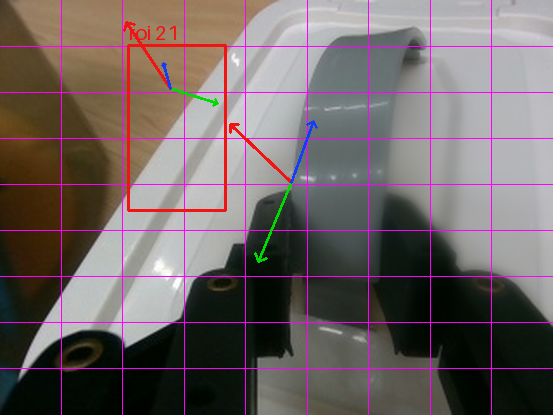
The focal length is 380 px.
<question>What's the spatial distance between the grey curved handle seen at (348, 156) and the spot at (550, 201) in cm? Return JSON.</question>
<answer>{"result_cm": 10.7}</answer>
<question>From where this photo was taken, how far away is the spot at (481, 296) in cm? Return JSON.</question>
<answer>{"result_cm": 6.5}</answer>
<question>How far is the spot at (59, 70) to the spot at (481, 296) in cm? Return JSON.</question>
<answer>{"result_cm": 37.8}</answer>
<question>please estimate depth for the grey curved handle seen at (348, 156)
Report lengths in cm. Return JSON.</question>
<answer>{"result_cm": 9.9}</answer>
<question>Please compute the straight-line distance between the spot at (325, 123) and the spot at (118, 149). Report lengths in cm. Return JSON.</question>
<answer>{"result_cm": 21.4}</answer>
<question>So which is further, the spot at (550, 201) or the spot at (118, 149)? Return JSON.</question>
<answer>{"result": "spot at (118, 149)"}</answer>
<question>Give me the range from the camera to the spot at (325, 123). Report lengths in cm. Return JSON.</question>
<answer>{"result_cm": 10.7}</answer>
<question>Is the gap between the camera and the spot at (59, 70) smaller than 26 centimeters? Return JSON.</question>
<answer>{"result": false}</answer>
